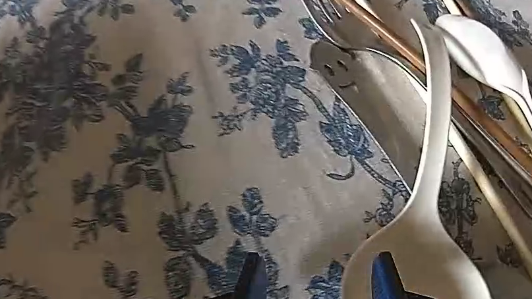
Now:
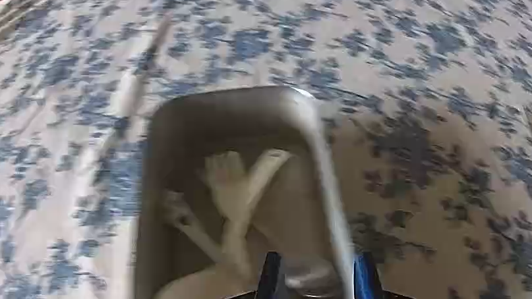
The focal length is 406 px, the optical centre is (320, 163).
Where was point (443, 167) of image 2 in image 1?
[95, 107]
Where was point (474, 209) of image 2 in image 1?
[137, 197]
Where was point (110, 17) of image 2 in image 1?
out of view
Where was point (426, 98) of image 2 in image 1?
out of view
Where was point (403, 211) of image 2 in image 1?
[4, 214]
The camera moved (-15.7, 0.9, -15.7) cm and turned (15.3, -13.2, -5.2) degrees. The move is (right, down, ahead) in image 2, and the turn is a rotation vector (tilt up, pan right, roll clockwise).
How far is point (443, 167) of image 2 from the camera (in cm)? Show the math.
Same point in image 1: (95, 107)
Lens distortion: too large to triangulate
Estimated depth ≈ 32.4 cm
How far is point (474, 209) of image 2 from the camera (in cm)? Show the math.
Same point in image 1: (137, 197)
Lens distortion: too large to triangulate
Estimated depth ≈ 29.8 cm
